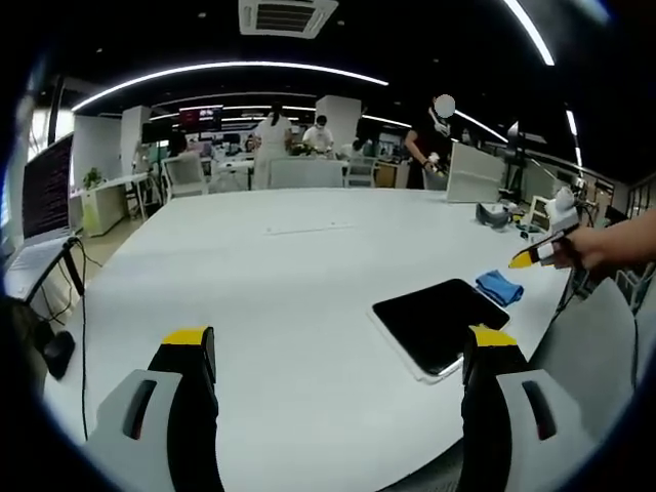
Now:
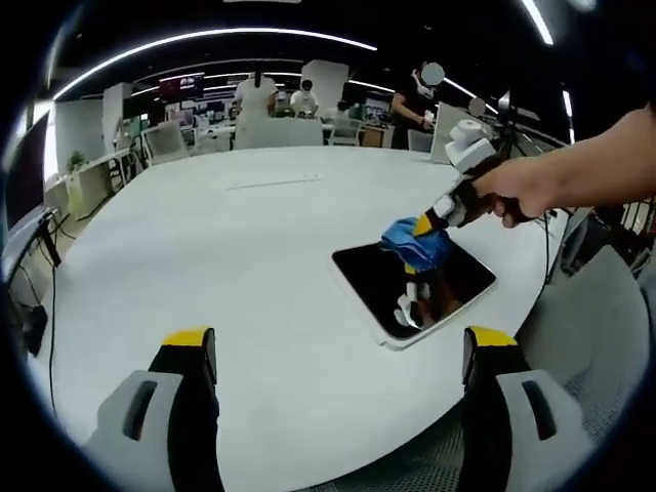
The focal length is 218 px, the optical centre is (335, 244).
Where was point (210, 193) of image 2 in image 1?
[242, 236]
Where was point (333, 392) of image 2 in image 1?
[384, 420]
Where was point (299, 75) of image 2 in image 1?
[313, 109]
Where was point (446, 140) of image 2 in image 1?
[461, 179]
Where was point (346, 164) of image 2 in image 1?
[369, 208]
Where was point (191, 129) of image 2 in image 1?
[208, 160]
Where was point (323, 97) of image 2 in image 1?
[337, 133]
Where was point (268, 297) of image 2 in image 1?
[320, 345]
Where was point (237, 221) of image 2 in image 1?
[276, 270]
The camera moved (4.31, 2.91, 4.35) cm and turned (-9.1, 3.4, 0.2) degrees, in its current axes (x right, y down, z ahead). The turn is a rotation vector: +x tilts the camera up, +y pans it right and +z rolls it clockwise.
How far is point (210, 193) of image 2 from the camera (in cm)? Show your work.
Same point in image 1: (242, 236)
Lens distortion: too large to triangulate
Depth by eye ≈ 52.0 cm
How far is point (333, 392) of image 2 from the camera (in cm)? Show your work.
Same point in image 1: (384, 420)
Lens distortion: too large to triangulate
Depth by eye ≈ 15.8 cm
